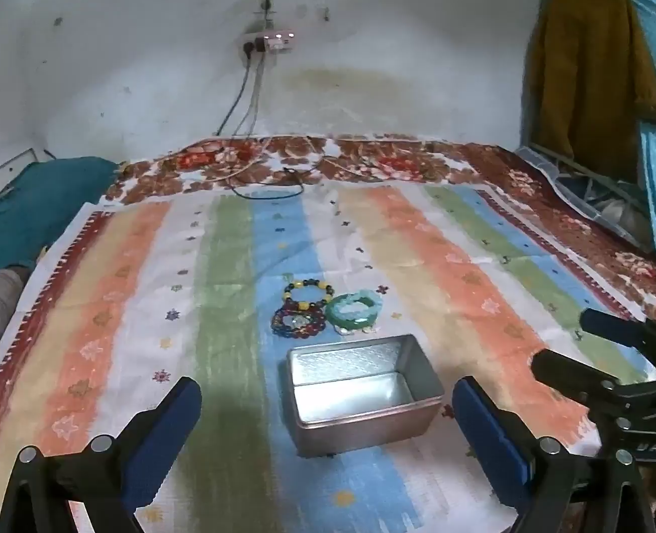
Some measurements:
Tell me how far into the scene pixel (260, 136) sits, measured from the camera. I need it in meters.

About 1.022 meters.

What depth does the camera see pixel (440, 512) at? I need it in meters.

About 0.200 meters.

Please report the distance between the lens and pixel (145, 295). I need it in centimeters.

About 44.4 centimeters.

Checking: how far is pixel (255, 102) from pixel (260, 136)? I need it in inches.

About 5.0 inches.

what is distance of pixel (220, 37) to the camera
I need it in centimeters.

About 78.8 centimeters.

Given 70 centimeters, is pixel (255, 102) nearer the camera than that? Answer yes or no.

No.

